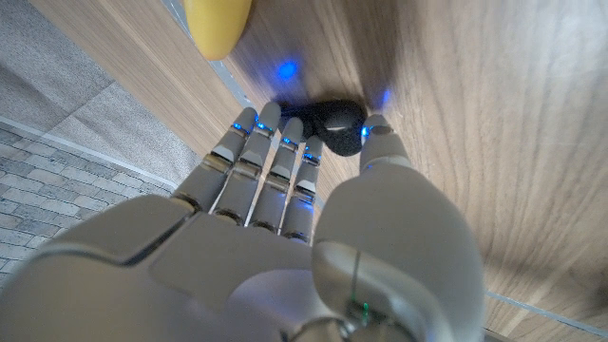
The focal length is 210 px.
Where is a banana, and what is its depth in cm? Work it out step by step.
Position in the image: (218, 23)
Edge pixels: (189, 30), (243, 30)
Span in the image = 243 − 189 = 54 px
Physical span ≈ 3.1 cm
Depth = focal length × physical span / span in the image = 210 × 3.1 / 54 = 12.1 cm
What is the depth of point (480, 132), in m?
0.124
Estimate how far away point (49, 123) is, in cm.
30.6
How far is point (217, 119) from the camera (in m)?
0.274
